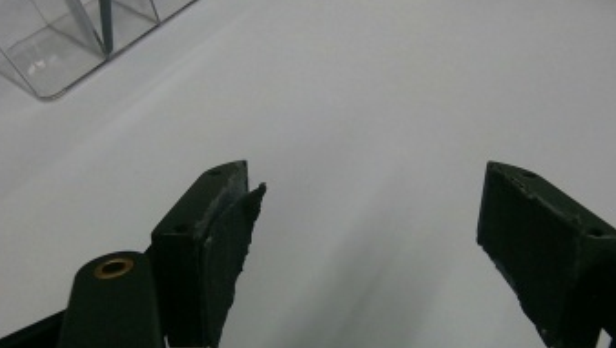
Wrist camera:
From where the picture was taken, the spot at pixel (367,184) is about 20.1cm away.
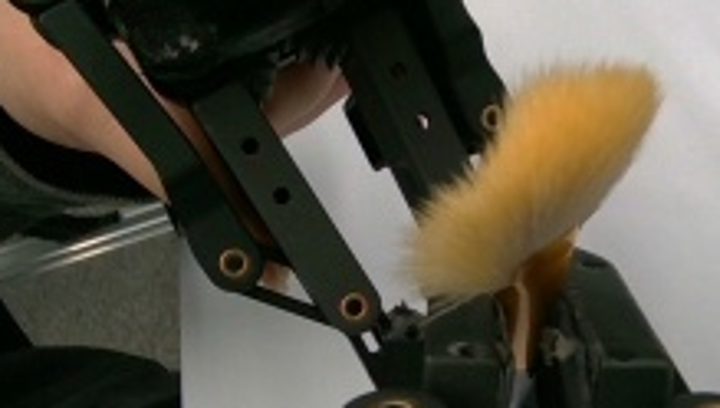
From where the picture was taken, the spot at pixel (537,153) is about 8.2cm away.
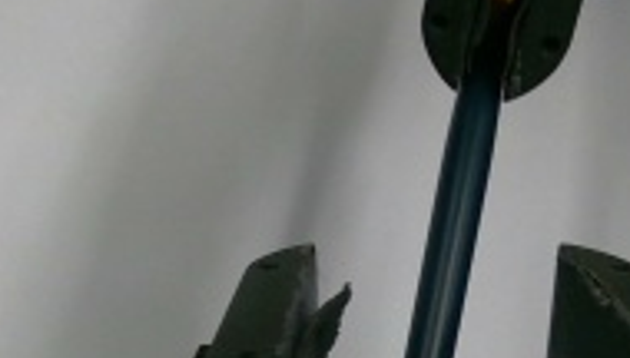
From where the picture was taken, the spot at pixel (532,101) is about 26.4cm away.
